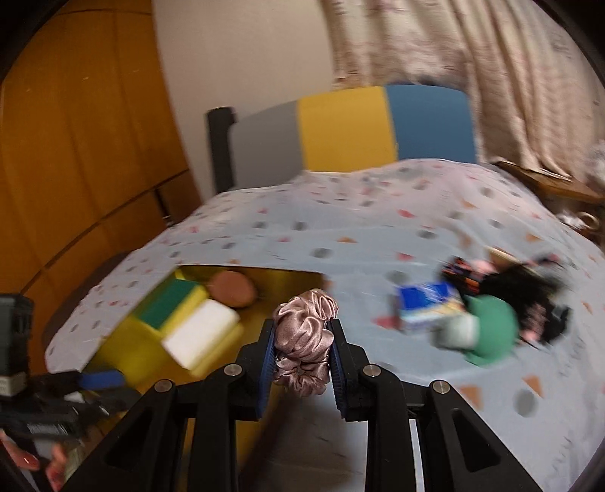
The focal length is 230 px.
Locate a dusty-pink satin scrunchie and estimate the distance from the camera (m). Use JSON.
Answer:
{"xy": [304, 341], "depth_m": 0.091}

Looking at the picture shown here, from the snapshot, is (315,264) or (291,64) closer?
(315,264)

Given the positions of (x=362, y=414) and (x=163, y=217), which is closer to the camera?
(x=362, y=414)

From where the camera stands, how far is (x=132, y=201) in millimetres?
963

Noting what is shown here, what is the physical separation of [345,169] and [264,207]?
43.2 cm

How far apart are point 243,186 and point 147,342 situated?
92.6cm

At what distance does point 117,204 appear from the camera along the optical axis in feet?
2.876

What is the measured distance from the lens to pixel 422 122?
702 millimetres

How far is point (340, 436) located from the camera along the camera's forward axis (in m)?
0.156

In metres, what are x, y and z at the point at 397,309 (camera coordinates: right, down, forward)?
(0.120, 0.055, 0.266)

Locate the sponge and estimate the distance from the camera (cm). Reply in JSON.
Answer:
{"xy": [170, 303], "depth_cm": 31.0}

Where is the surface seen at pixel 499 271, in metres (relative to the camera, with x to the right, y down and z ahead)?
(0.238, 0.008, 0.203)

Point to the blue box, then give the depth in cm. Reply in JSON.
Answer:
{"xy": [427, 307], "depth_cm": 22.8}

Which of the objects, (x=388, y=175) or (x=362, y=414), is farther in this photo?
(x=388, y=175)

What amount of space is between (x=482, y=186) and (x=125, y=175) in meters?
1.474

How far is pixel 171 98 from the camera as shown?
1091 mm

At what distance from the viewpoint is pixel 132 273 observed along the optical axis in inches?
21.39

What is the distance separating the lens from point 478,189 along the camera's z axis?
0.415 metres

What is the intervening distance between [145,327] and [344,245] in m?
0.369

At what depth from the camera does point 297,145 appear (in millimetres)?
905
